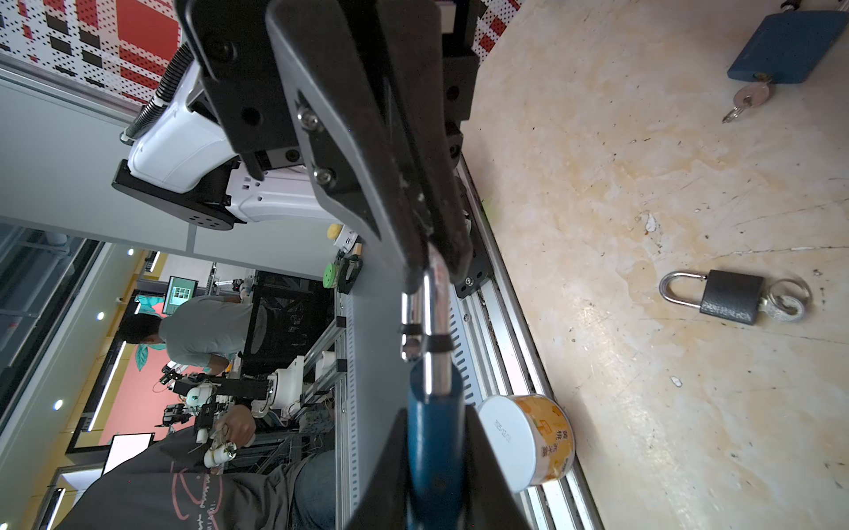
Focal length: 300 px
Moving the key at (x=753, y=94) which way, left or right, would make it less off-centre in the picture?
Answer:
Left
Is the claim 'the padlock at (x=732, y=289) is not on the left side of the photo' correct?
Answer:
Yes
